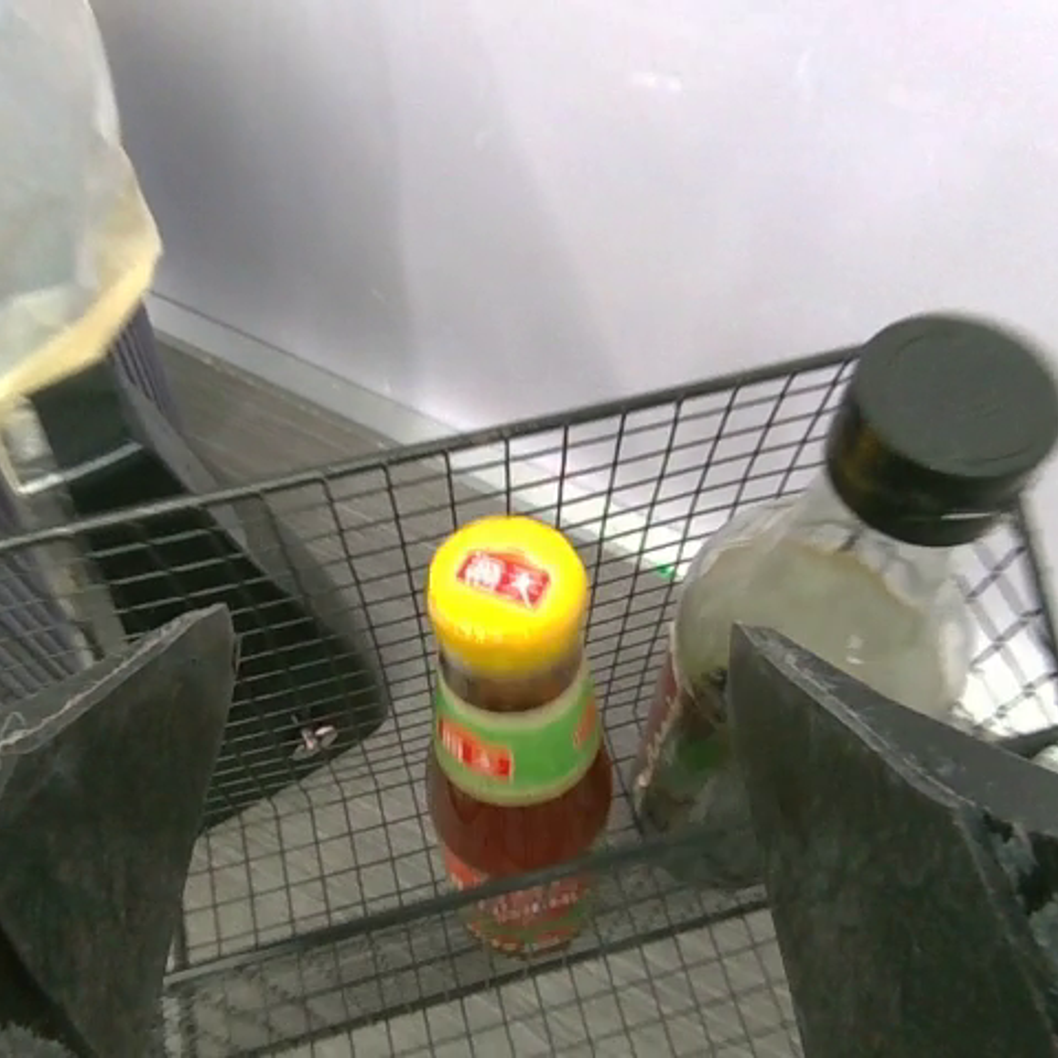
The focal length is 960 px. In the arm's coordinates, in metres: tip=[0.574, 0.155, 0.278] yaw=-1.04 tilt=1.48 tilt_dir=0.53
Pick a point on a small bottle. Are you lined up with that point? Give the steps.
Small bottle: at (823, 567)
Spot straight below the gripper: (478, 785)
Gap right in the image ≈ 0.066 m
Gap up in the image ≈ 0.028 m
Image right, in the arm's axes = (cos(yaw), sin(yaw)) = (cos(-1.04), sin(-1.04)) = (0.506, -0.862)
Image up, in the arm's axes = (-sin(yaw), cos(yaw)) = (0.862, 0.506)
Move = gap right × image right + gap up × image up = 0.066 × (0.506, -0.862) + 0.028 × (0.862, 0.506) = (0.058, -0.043) m
Goal = tip + move = (0.574, 0.155) + (0.058, -0.043) = (0.632, 0.112) m
Length of the move = √(0.058² + (-0.043)²) = 0.072 m
Lined up (within 0.02 m)? 0.072 ≥ 0.02, so no
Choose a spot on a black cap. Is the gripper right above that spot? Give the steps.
Black cap: at (946, 419)
Spot straight below the gripper: (478, 785)
Gap right in the image ≈ 0.069 m
Gap up in the image ≈ 0.022 m
Image right, in the arm's axes = (cos(yaw), sin(yaw)) = (cos(-1.04), sin(-1.04)) = (0.506, -0.862)
Image up, in the arm's axes = (-sin(yaw), cos(yaw)) = (0.862, 0.506)
Move = gap right × image right + gap up × image up = 0.069 × (0.506, -0.862) + 0.022 × (0.862, 0.506) = (0.054, -0.048) m
Goal = tip + move = (0.574, 0.155) + (0.054, -0.048) = (0.628, 0.107) m
Length of the move = √(0.054² + (-0.048)²) = 0.072 m
Lined up (within 0.02 m)? 0.072 ≥ 0.02, so no
